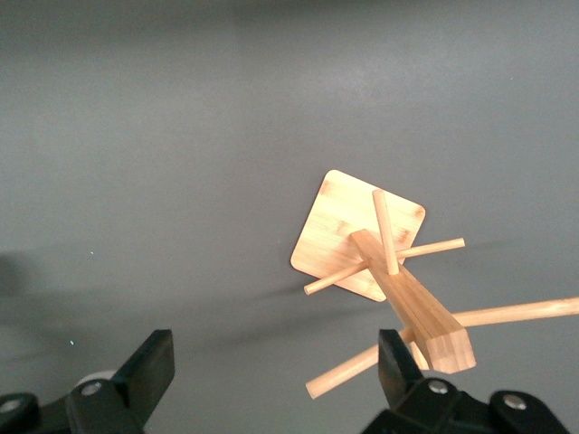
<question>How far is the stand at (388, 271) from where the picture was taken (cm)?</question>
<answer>31.7 cm.</answer>
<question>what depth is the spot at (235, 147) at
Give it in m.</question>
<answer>0.523 m.</answer>
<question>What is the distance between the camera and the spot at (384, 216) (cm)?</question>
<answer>28.9 cm.</answer>
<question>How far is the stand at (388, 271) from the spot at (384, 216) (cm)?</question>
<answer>5.8 cm.</answer>
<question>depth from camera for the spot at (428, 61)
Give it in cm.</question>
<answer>50.3 cm.</answer>
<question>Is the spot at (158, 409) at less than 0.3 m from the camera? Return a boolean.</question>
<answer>False</answer>
